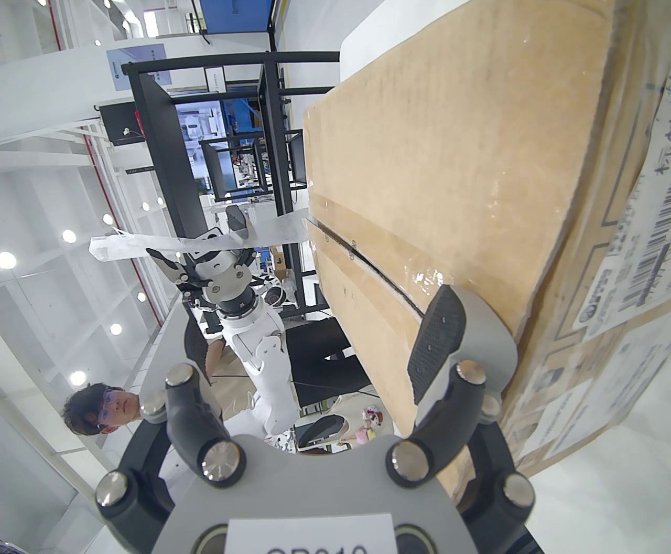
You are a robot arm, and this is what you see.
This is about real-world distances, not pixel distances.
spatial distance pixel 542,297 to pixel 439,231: 4.5 centimeters
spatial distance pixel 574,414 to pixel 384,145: 17.0 centimeters
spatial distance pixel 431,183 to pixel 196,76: 362.6 centimeters
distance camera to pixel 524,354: 7.8 centimeters
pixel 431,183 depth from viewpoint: 10.4 centimeters
